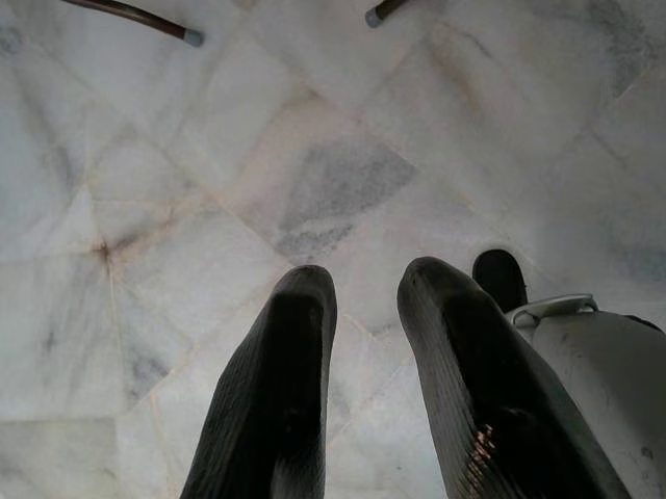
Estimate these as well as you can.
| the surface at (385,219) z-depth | 27.0 inches |
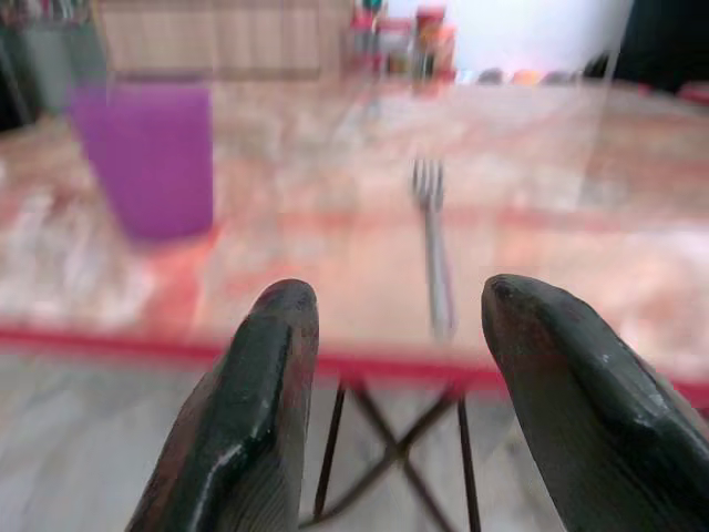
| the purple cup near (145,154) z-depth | 8.9 inches |
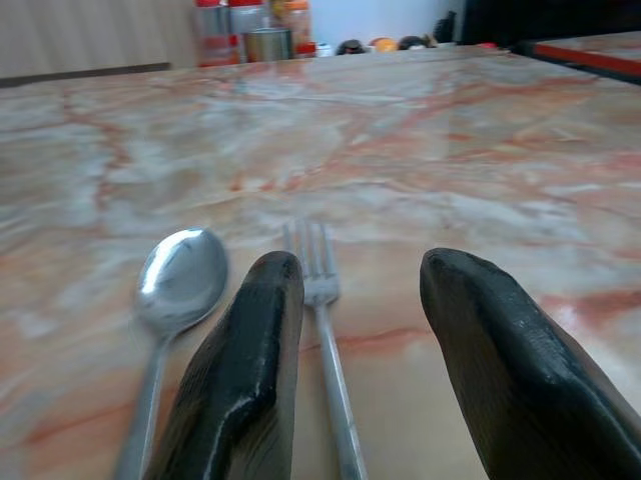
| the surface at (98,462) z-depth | 5.0 inches |
